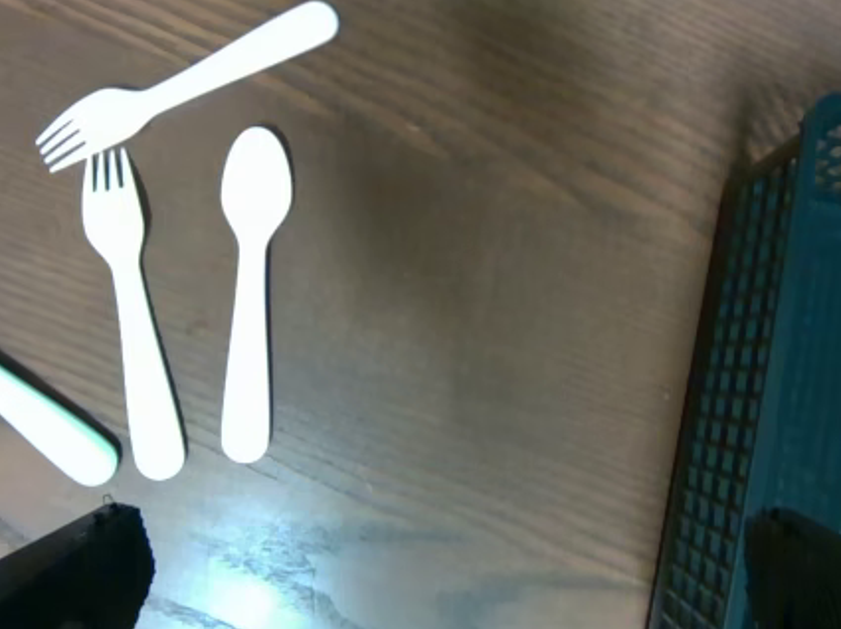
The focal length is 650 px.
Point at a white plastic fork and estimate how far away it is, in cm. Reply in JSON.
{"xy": [111, 200], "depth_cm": 30.9}
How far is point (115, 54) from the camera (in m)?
0.320
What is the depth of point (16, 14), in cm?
31.6
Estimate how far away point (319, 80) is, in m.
0.332
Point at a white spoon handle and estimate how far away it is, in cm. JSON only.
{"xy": [248, 394], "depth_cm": 31.5}
